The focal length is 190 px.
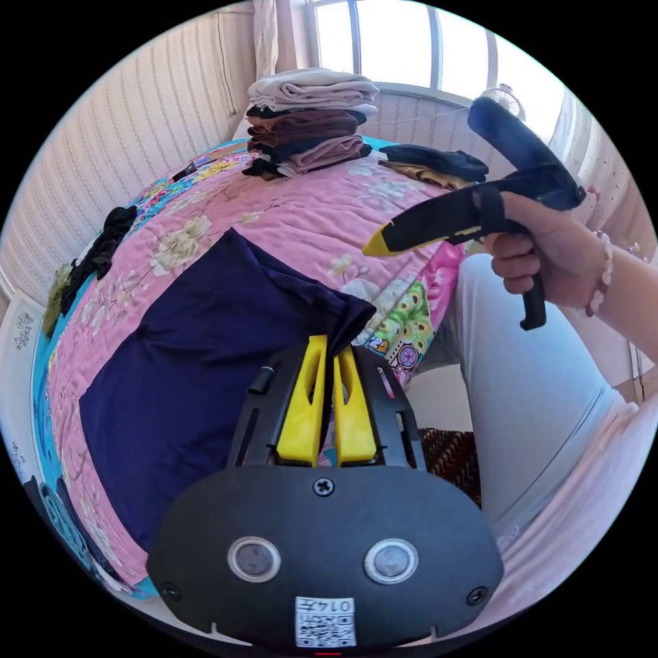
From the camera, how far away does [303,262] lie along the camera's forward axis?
276 mm

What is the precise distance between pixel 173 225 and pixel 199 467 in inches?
24.19

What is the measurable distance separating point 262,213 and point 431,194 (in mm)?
413

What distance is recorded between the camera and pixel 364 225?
0.310 metres

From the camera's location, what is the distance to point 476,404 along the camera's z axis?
238 millimetres

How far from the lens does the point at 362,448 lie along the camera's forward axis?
0.062 meters

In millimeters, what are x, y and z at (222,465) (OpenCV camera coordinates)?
(-124, 147, 168)

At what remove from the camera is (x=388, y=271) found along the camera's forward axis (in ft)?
0.899

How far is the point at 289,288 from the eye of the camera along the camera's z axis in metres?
0.234

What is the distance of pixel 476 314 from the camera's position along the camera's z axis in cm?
25.9

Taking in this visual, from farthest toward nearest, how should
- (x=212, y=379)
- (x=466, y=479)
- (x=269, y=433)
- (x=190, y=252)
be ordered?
(x=190, y=252) → (x=466, y=479) → (x=212, y=379) → (x=269, y=433)

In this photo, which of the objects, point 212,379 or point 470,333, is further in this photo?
point 470,333

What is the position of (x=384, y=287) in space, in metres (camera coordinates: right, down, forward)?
(0.075, -0.069, 0.266)

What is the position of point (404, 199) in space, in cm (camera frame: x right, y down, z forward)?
(16.7, -31.3, 35.8)

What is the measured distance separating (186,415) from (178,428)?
0.069ft

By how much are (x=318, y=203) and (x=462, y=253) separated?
12.88 inches

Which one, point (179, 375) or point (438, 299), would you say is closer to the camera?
point (179, 375)

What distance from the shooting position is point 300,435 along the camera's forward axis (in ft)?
0.215

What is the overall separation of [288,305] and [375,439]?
0.193 m

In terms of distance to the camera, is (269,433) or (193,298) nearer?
(269,433)

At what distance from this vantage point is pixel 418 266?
0.290 m

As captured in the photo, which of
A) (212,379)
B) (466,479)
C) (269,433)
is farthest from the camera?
(466,479)

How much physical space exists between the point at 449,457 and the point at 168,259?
805 mm
